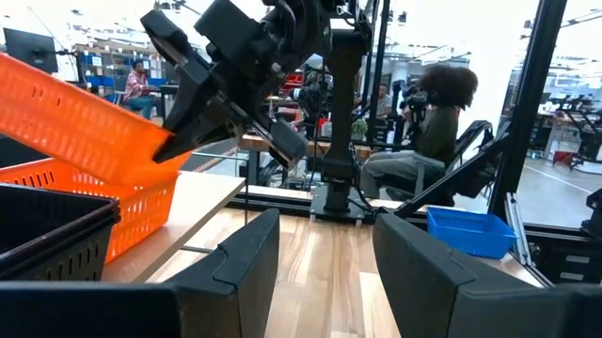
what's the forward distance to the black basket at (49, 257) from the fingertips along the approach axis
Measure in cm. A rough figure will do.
4 centimeters

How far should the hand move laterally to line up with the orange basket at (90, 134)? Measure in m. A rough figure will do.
left 0.18 meters

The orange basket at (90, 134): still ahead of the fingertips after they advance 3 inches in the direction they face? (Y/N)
Y

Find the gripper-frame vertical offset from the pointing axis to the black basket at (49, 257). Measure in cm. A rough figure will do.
down 5 centimeters

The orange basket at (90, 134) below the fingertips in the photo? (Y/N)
N

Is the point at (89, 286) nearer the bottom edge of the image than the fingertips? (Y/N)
Y

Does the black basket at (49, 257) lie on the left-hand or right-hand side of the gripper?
left

